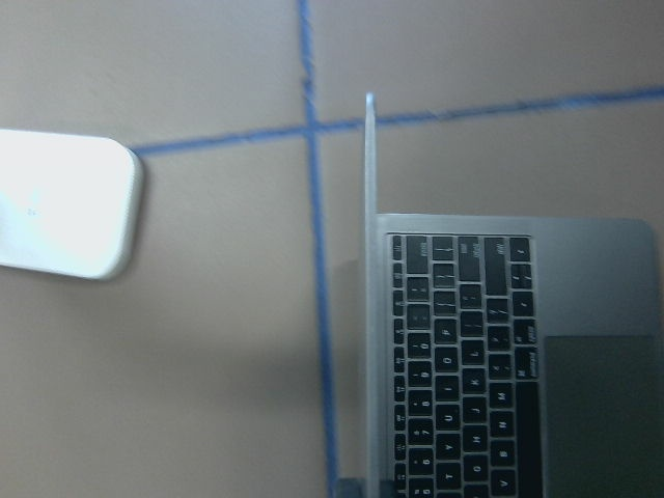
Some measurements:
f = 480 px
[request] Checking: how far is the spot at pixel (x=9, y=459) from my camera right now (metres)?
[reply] Around 0.418 m.
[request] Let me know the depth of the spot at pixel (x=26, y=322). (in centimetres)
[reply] Roughly 43.3 cm from the viewpoint.
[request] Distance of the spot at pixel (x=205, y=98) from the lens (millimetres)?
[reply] Roughly 437 mm from the viewpoint.
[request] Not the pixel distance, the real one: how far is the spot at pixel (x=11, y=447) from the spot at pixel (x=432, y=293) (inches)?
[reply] It's about 15.2 in.
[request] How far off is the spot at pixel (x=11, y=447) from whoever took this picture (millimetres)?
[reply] Roughly 420 mm.
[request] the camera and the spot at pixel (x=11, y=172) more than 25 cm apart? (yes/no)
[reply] yes
